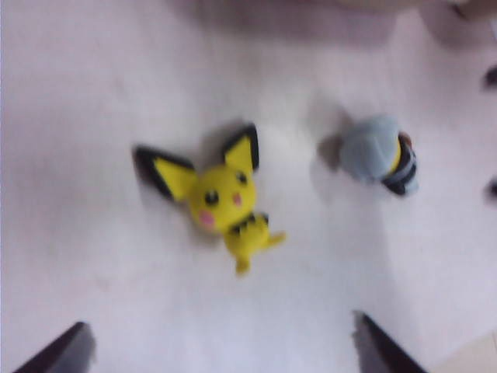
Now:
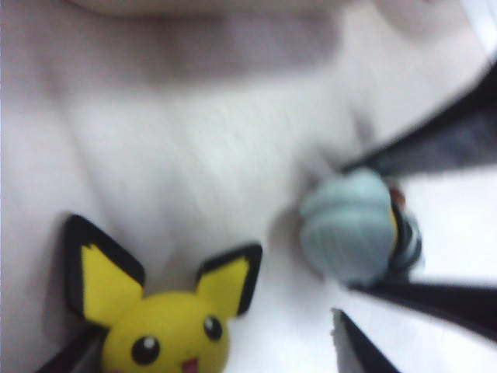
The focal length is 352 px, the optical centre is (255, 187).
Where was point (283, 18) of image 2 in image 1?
[334, 43]
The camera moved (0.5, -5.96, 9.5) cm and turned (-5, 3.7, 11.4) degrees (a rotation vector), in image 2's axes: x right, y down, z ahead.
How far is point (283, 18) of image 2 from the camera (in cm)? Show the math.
Match in image 1: (334, 43)
Lens distortion: small
Without the rotation = (334, 43) rotated by (5, -3.7, -11.4) degrees = (279, -4)
Shift in y = -4 − 18 = -22 px
Pixels from centre = -4 − 187 = -191 px
Depth = (focal length × move down − pixels from centre × move ahead) / shift = (352 × (-5.96) − (-191) × 9.5) / (-22) = (-2097.92 − (-1814.5)) / (-22) = -283.42 / (-22) = 12.9 cm
